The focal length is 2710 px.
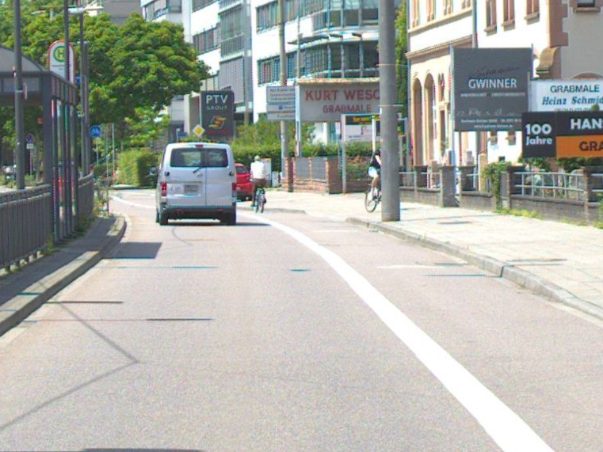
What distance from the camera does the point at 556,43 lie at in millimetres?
74419

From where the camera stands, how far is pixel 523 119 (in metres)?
72.0

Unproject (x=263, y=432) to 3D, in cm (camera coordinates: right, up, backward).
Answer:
(-21, -113, -1490)

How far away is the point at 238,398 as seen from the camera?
17.2 metres

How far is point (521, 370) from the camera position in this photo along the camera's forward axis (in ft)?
64.6

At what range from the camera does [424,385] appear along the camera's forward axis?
18.4 meters

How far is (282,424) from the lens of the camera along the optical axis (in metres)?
15.2

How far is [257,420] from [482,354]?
619 cm

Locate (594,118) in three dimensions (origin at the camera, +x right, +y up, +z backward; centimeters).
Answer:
(665, 243, -6152)

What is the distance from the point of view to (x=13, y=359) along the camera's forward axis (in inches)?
802

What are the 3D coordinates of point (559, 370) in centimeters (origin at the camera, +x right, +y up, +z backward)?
(186, -103, -1964)

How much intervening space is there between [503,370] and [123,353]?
3352mm

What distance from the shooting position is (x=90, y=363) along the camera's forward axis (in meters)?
20.2

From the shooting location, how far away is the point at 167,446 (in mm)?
14032
